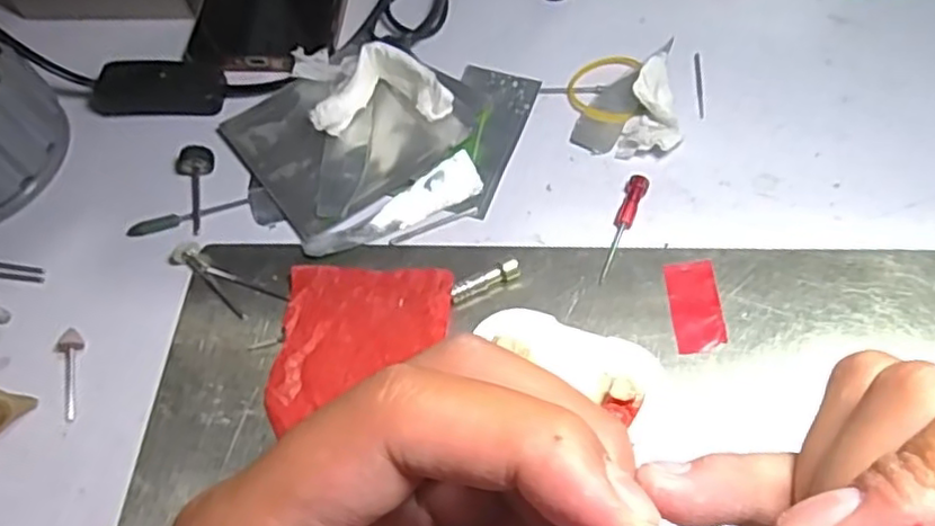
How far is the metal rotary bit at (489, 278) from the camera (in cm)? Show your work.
Opposite edges: (451, 298), (519, 266)
Real size across the line of sight ≈ 3.4 cm
Size in the image = sqrt((519 - 451)^2 + (298 - 266)^2) = 75 px
Focal length ≈ 720 px
Distance = focal length * real size / size in the image = 720 * 3.4 / 75 = 32.6 cm
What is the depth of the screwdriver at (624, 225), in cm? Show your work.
Opposite edges: (645, 176), (599, 282)
Real size across the line of sight ≈ 5.3 cm
Size in the image = sqrt((645 - 599)^2 + (282 - 176)^2) = 116 px
Distance = focal length * real size / size in the image = 720 * 5.3 / 116 = 32.9 cm
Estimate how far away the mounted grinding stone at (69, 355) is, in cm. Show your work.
Opposite edges: (76, 329), (64, 420)
Real size across the line of sight ≈ 3.9 cm
Size in the image = sqrt((76 - 64)^2 + (420 - 329)^2) = 92 px
Distance = focal length * real size / size in the image = 720 * 3.9 / 92 = 30.5 cm
